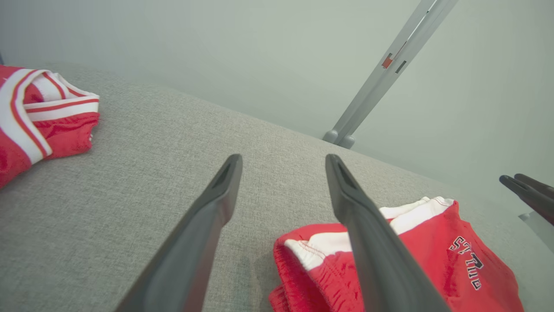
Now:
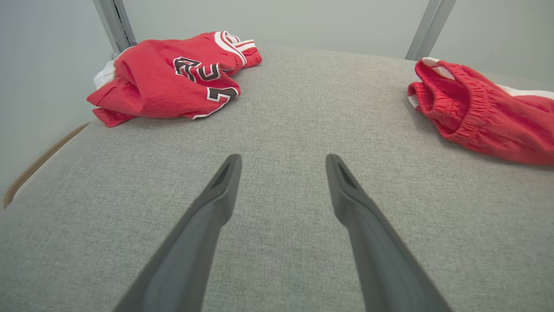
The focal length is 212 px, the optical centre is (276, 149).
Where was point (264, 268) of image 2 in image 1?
out of view
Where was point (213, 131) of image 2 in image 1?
out of view
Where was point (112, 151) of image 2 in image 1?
out of view
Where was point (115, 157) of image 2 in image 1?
out of view
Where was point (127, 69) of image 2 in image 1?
out of view
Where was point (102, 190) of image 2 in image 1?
out of view
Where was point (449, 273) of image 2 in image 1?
out of view
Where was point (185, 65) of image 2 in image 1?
out of view
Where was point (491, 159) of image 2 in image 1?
out of view
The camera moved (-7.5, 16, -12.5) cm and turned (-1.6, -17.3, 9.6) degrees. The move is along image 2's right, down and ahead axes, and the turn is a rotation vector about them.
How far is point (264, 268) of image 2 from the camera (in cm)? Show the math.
In image 1: out of view, so can't triangulate
Depth by eye ≈ 14.8 cm
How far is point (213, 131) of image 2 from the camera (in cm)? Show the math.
In image 1: out of view, so can't triangulate
Depth by eye ≈ 22.9 cm
